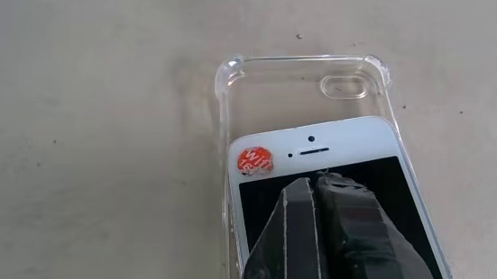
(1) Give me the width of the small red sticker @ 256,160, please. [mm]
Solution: It's about 11 mm across.
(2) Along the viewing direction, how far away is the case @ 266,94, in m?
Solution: I'd estimate 0.125 m.
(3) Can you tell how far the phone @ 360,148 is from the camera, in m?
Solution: 0.114 m.
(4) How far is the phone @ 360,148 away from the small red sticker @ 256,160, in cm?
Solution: 3.3 cm
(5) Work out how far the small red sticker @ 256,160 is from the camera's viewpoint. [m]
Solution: That's 0.111 m.
